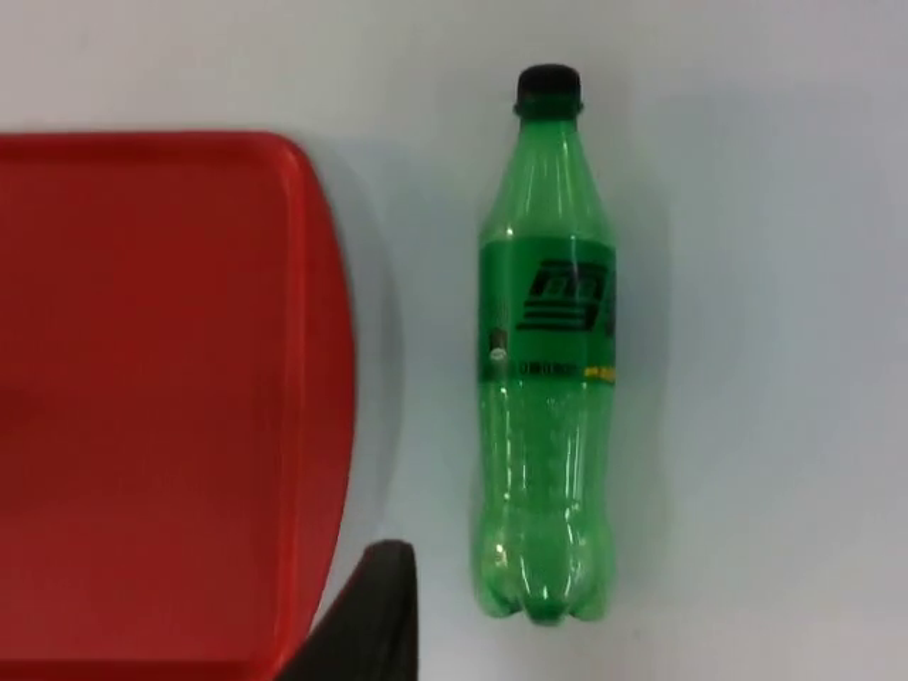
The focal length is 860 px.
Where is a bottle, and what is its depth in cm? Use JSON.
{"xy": [544, 556], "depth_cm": 35.6}
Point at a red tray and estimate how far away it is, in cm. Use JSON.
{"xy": [178, 339], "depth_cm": 41.8}
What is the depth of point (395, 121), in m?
0.429
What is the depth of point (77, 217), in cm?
42.6
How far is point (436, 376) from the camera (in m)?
0.414
